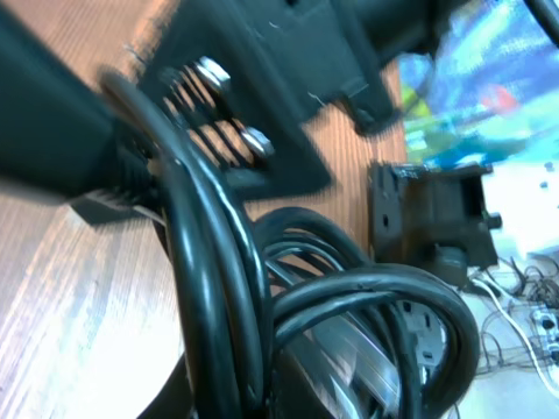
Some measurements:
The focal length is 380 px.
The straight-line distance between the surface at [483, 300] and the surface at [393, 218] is 120 centimeters.
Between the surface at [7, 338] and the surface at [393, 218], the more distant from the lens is the surface at [393, 218].
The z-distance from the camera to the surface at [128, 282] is 39 centimeters.
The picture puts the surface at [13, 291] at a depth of 36 centimeters.
